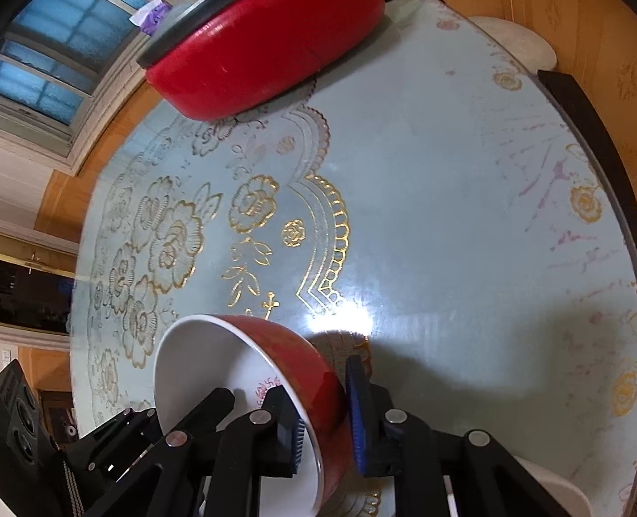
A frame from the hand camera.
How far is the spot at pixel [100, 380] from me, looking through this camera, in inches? 12.9 in
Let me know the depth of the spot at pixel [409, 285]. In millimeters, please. 157 mm
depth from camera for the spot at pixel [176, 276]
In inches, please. 10.4 in
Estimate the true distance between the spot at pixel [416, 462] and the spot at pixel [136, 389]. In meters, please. 0.350 m
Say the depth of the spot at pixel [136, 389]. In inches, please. 10.3 in
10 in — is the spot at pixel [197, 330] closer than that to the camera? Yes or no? yes
